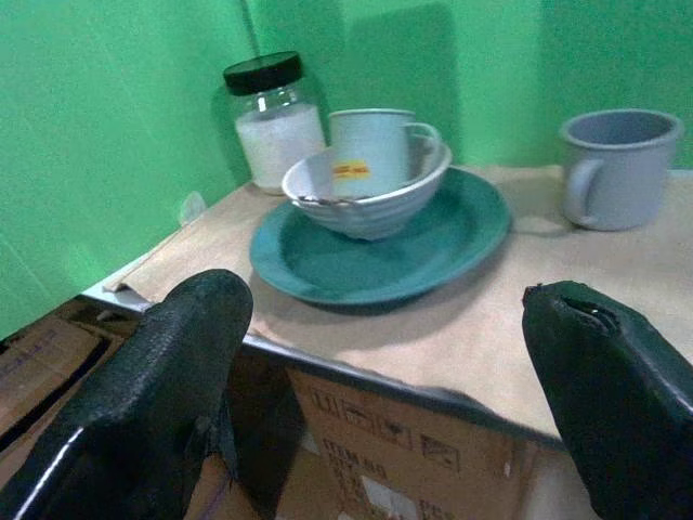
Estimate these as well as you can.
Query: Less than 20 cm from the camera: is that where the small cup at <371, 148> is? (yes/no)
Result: No
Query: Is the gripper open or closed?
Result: It is open
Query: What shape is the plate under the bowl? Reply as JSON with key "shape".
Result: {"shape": "round"}
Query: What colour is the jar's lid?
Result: The jar's lid is black.
